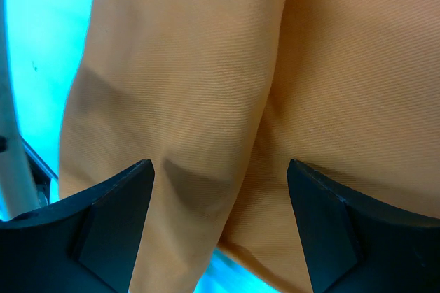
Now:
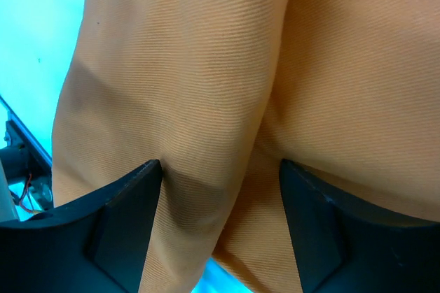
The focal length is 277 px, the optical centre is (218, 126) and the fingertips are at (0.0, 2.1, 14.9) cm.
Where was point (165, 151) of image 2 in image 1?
[169, 147]
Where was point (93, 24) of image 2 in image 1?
[101, 33]
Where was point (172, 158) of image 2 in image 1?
[177, 152]
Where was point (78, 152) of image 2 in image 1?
[84, 153]
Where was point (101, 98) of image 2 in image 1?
[107, 100]
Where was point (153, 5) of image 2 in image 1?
[161, 14]
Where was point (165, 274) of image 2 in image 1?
[174, 262]
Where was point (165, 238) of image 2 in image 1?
[173, 227]
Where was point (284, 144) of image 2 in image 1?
[281, 137]
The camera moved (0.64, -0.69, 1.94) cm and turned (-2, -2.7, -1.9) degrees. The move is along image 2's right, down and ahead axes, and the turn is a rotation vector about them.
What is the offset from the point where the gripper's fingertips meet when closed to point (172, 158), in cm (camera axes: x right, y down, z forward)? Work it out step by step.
In image 1: (177, 152)
Lens distortion: small
Without the rotation = (177, 152) rotated by (2, 2.7, 1.9) degrees = (190, 141)
Shift in x = 190 − 172 = 18 px
Pixels from centre = 190 − 218 = -28 px
Depth = (focal length × move right − pixels from centre × move ahead) / shift = (277 × 0.64 − (-28) × 1.94) / 18 = (177.28 − (-54.32)) / 18 = 231.6 / 18 = 12.9 cm
Right of the camera = (x − centre x) × depth / focal length = (172 − 218) × 12.9 / 277 = -2.1 cm
Down from the camera = (y − centre y) × depth / focal length = (158 − 126) × 12.9 / 277 = 1.5 cm
Offset = (right, down, depth) − fingertips = (-2.1, 1.5, 12.9) − (0.0, 2.1, 14.9) = (-2.1, -0.6, -2.0) cm
Between the fingers? no
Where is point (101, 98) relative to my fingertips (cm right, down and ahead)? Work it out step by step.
In image 1: (107, 100)
Lens distortion: small
Without the rotation = (107, 100) rotated by (2, 2.7, 1.9) degrees = (123, 87)
Shift in x = 123 − 101 = 22 px
Pixels from centre = 123 − 218 = -95 px
Depth = (focal length × move right − pixels from centre × move ahead) / shift = (277 × 0.64 − (-95) × 1.94) / 22 = (177.28 − (-184.3)) / 22 = 361.58 / 22 = 16.4 cm
Right of the camera = (x − centre x) × depth / focal length = (101 − 218) × 16.4 / 277 = -6.9 cm
Down from the camera = (y − centre y) × depth / focal length = (98 − 126) × 16.4 / 277 = -1.7 cm
Offset = (right, down, depth) − fingertips = (-6.9, -1.7, 16.4) − (0.0, 2.1, 14.9) = (-6.9, -3.8, 1.5) cm
Between the fingers? no
